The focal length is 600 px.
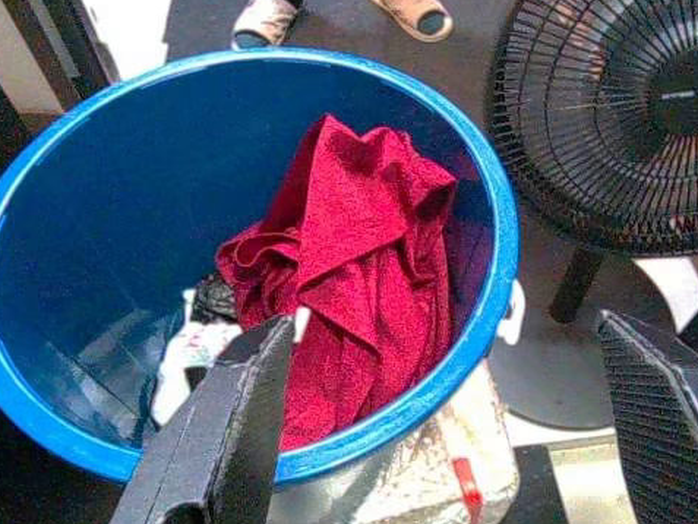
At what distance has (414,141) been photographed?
1.413 ft

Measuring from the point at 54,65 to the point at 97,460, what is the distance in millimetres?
1043

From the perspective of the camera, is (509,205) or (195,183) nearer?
(509,205)

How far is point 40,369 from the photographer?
0.330m

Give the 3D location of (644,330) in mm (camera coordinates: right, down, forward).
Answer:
(49, 11, 97)

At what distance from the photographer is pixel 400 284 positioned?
41.6 centimetres

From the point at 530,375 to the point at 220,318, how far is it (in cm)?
48.0

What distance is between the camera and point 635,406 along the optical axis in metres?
0.093

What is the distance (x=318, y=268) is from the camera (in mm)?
394

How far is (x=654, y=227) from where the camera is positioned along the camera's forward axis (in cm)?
56.6

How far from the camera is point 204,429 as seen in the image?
77mm

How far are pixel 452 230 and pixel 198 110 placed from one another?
0.701 ft

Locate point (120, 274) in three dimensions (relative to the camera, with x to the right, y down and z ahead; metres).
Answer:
(-0.182, 0.010, 0.487)

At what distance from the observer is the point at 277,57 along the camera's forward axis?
1.461ft

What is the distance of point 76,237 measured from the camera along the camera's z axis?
16.77 inches

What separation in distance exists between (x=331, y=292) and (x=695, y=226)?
38.2 cm

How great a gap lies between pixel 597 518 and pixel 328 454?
26.85 inches

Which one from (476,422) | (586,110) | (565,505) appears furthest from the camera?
(565,505)

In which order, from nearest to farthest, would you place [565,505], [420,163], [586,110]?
[420,163], [586,110], [565,505]

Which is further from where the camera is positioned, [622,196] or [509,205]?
[622,196]

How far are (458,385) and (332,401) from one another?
0.148 meters

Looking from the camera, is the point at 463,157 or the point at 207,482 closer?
the point at 207,482

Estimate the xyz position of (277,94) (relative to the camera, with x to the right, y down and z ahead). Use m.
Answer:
(-0.055, -0.128, 0.466)
